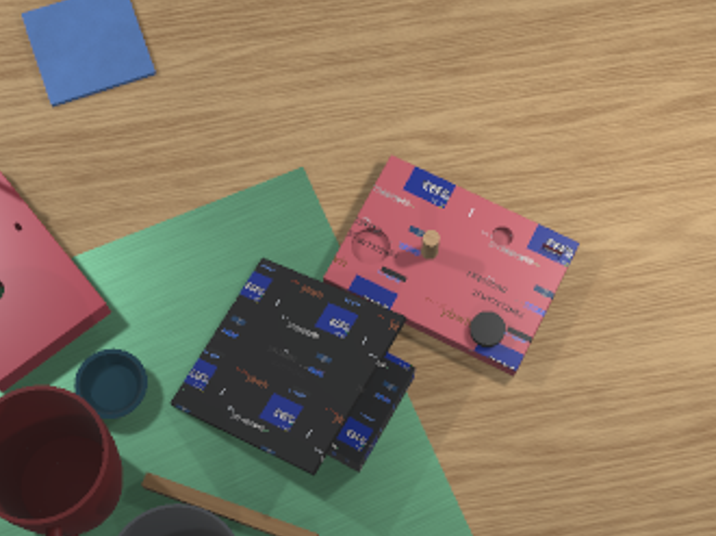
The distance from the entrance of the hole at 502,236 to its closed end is 0.7 cm.
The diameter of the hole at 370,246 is 2.8 cm.
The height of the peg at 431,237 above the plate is 2.8 cm.
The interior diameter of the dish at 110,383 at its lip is 4.4 cm.
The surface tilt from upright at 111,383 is 90 degrees.
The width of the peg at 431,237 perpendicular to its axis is 1.2 cm.
